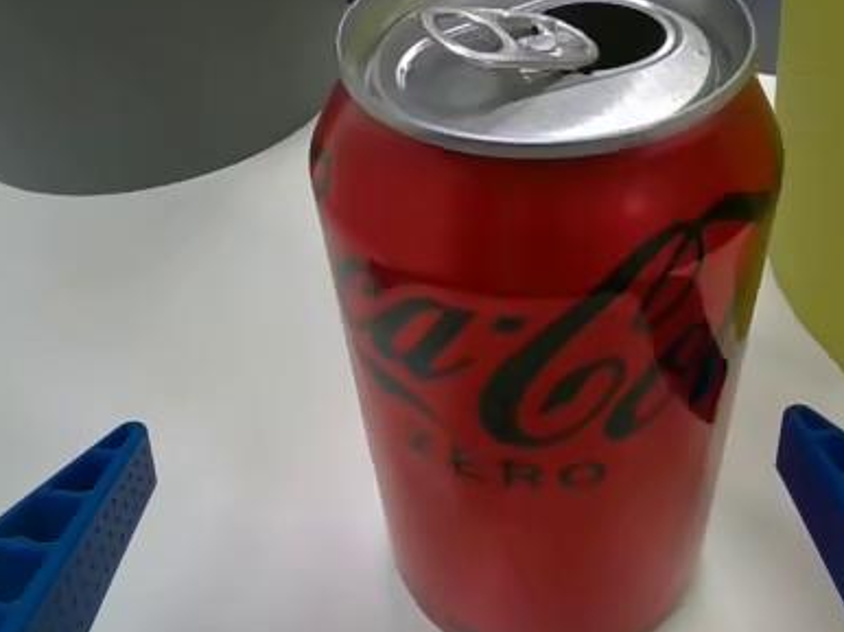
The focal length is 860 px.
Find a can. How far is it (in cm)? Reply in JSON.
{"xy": [545, 305], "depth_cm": 9.9}
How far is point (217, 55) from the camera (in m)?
0.28
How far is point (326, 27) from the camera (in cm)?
32.0
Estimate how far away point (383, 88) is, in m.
0.11
